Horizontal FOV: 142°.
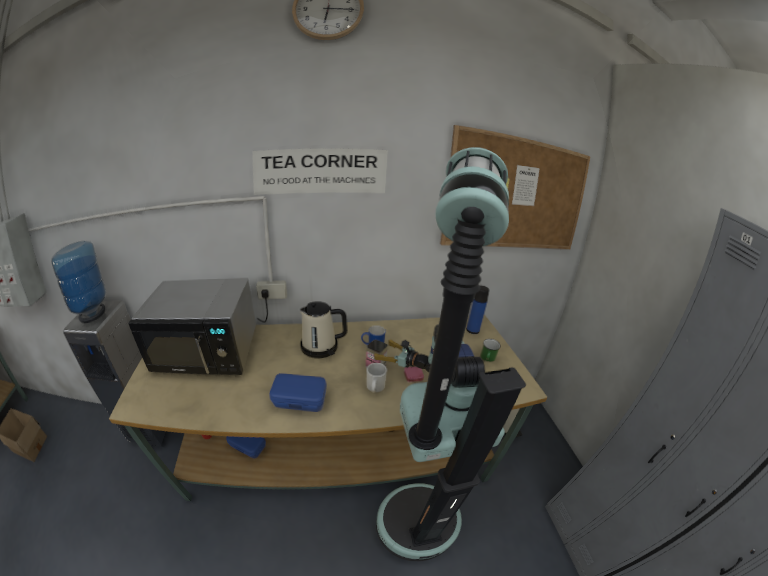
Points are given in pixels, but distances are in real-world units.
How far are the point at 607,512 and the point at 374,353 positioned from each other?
4.556 feet

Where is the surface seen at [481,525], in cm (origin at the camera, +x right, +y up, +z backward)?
(54.7, -133.2, -132.2)

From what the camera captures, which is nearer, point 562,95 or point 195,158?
point 195,158

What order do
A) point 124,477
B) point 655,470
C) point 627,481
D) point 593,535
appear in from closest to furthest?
point 655,470 → point 627,481 → point 593,535 → point 124,477

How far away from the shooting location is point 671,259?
1.078 m

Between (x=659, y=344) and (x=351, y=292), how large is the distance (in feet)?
5.556

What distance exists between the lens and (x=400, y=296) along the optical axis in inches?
65.46

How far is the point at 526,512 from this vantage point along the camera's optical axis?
1.364m

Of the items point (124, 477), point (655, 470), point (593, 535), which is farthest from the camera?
point (124, 477)

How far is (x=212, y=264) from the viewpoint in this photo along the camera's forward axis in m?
1.383

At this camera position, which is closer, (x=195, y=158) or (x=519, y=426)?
(x=195, y=158)

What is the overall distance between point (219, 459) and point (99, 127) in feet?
6.096

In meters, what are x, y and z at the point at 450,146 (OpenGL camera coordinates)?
(0.311, 0.661, -1.324)

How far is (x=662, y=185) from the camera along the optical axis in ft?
3.530

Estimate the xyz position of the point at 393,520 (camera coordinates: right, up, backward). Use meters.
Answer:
(0.046, -1.128, -1.211)

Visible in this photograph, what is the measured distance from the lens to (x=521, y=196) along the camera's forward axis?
4.871 ft

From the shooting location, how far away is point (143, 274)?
1318 millimetres

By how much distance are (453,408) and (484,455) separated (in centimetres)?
16.6

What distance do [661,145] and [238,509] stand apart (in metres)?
3.019

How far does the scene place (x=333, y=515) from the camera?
1.370 m

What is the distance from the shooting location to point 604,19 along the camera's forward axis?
976 millimetres

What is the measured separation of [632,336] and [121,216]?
2.822m

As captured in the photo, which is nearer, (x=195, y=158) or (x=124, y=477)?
(x=195, y=158)
